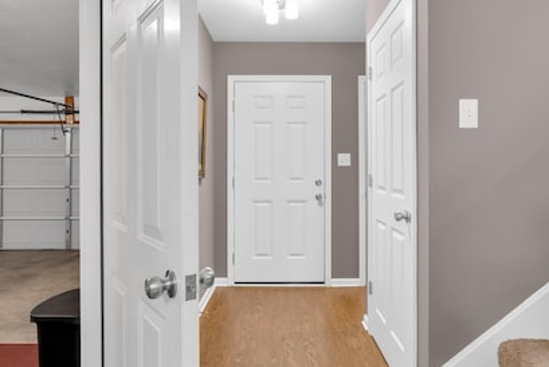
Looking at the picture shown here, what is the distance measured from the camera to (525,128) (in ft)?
6.08

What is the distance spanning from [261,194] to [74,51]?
2.32 meters

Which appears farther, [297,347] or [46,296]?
[46,296]

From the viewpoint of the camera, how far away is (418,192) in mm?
1990

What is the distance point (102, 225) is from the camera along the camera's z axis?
1575 mm

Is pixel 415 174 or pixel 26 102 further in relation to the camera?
pixel 26 102

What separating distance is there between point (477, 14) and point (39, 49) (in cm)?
405

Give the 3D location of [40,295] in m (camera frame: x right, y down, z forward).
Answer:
(-2.25, 1.07, 4.43)

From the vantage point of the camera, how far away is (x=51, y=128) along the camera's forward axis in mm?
6983

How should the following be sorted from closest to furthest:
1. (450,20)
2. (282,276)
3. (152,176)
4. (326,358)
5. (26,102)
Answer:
(152,176) < (450,20) < (326,358) < (282,276) < (26,102)

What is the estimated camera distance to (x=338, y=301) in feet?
12.6

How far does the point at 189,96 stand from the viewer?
94 centimetres

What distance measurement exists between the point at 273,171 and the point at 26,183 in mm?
4617

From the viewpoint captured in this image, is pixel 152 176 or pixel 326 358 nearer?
pixel 152 176

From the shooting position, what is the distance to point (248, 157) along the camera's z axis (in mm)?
4313

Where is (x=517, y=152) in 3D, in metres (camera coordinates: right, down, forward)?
(1.01, -0.13, 1.86)

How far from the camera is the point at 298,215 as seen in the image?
14.2ft

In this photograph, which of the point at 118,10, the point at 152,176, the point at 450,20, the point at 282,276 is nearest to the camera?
the point at 152,176

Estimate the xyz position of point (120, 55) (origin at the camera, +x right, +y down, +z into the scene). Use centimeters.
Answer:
(-48, -40, 139)

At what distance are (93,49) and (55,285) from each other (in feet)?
13.1

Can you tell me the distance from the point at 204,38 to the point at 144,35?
2.85m

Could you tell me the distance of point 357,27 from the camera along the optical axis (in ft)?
12.7

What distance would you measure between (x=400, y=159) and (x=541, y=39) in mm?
797
